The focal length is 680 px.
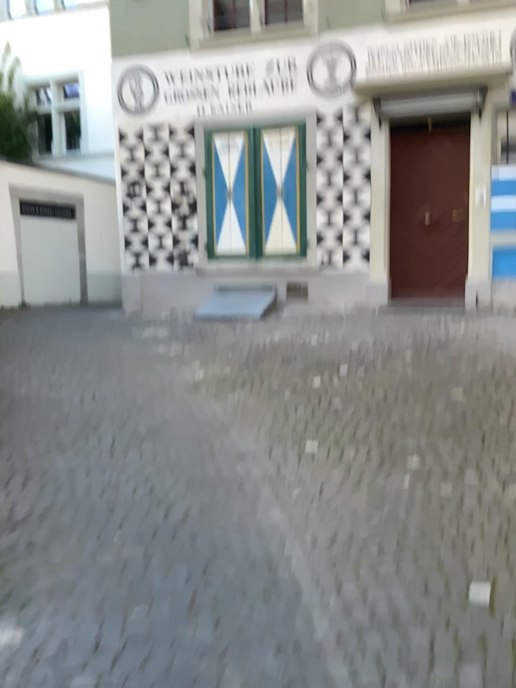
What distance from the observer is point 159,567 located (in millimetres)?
2561

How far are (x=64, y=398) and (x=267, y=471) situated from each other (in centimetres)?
198

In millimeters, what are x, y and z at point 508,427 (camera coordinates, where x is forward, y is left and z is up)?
(4049, -1488, -499)

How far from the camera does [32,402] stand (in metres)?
4.75

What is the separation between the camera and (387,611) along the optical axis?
2301 mm

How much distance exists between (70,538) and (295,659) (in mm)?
1126

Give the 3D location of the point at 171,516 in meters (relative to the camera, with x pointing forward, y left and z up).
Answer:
(3.00, 0.38, -0.77)

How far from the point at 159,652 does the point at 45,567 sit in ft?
2.25

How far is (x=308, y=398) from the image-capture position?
492cm

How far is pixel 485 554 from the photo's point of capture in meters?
2.62

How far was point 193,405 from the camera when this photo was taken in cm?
484

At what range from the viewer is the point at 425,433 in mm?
4015

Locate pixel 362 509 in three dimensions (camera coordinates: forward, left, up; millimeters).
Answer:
(3068, -471, -752)

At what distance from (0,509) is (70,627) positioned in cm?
98

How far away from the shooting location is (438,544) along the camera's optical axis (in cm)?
271

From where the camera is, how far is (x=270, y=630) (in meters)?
2.20

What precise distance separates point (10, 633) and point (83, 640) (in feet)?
0.76
